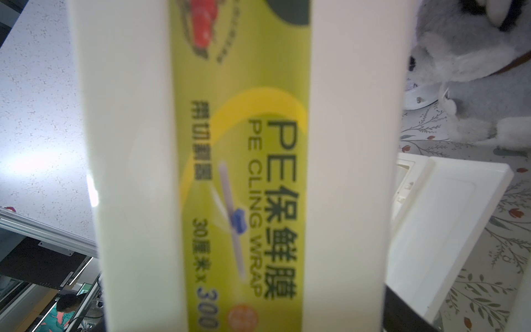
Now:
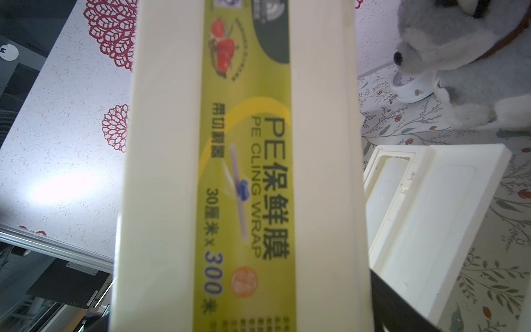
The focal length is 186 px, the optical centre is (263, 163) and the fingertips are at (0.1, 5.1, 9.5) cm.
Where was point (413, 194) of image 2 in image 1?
[409, 204]
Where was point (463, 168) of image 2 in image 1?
[464, 184]
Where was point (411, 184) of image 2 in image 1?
[409, 194]
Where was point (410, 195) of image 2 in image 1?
[407, 205]
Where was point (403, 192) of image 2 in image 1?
[400, 200]
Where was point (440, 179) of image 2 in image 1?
[438, 191]
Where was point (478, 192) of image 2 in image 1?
[476, 210]
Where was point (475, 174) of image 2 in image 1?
[475, 192]
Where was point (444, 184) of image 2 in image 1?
[441, 198]
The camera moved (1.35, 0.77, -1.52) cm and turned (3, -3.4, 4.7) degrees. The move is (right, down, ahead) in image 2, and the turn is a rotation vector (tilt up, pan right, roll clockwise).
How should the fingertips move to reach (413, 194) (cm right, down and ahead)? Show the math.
In image 1: (409, 204)
Lens distortion: small
Corrected for the turn = (409, 204) rotated by (-3, 3.4, -4.7) degrees = (433, 203)
Parallax in x = 433 - 413 = 20 px
Pixels from centre = 433 - 263 = 170 px
Depth = (focal length · move right - pixels from centre · move ahead) / parallax = (186 · 1.35 - 170 · (-1.52)) / 20 = (251.1 - (-258.4)) / 20 = 509.5 / 20 = 25.5 cm
Right of the camera ≈ 20.7 cm
Down from the camera ≈ 4.0 cm
Offset = (right, down, depth) - fingertips = (20.7, 4.0, 25.5) - (0.1, 5.1, 9.5) = (20.6, -1.1, 16.0) cm
Would the fingertips close on that exact spot? no
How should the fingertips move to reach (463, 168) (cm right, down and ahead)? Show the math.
In image 1: (464, 184)
Lens distortion: small
Corrected for the turn = (464, 184) rotated by (-3, 3.4, -4.7) degrees = (492, 177)
Parallax in x = 492 - 463 = 29 px
Pixels from centre = 492 - 263 = 229 px
Depth = (focal length · move right - pixels from centre · move ahead) / parallax = (186 · 1.35 - 229 · (-1.52)) / 29 = (251.1 - (-348.08)) / 29 = 599.18 / 29 = 20.7 cm
Right of the camera ≈ 22.5 cm
Down from the camera ≈ 0.6 cm
Offset = (right, down, depth) - fingertips = (22.5, 0.6, 20.7) - (0.1, 5.1, 9.5) = (22.4, -4.5, 11.2) cm
Would the fingertips close on that exact spot? no
